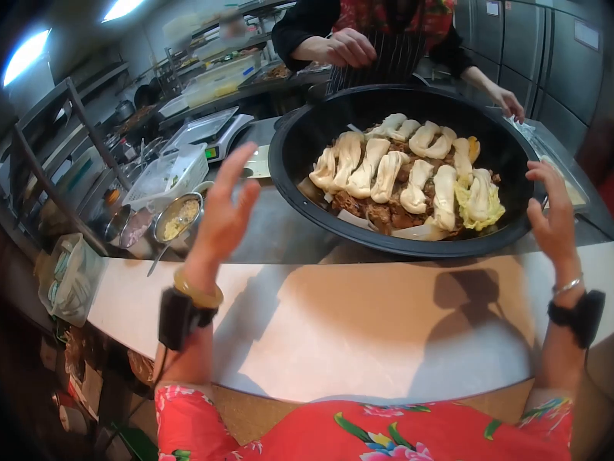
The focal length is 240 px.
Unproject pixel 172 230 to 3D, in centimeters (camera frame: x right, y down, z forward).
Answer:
(-35.7, -0.2, 55.2)

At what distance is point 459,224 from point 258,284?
369 mm

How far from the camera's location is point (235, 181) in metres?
0.25

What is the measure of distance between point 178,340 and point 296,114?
1.554ft

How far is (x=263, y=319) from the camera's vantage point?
1.224ft

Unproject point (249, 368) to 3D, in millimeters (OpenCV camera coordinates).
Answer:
(-98, 218, 324)

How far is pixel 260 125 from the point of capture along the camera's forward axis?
1.00m

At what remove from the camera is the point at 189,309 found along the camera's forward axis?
0.23m

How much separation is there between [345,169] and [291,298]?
241mm

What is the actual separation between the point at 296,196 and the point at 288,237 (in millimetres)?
209

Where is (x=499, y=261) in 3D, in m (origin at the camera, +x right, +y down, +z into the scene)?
(0.350, 0.056, 0.322)

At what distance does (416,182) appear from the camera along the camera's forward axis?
0.35 metres

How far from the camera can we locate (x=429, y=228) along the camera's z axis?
0.32 meters

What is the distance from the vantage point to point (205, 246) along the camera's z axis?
9.86 inches

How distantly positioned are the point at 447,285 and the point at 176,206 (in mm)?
646

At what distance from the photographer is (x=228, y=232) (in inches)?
9.80

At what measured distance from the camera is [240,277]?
433 mm

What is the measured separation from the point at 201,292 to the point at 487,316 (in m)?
0.42
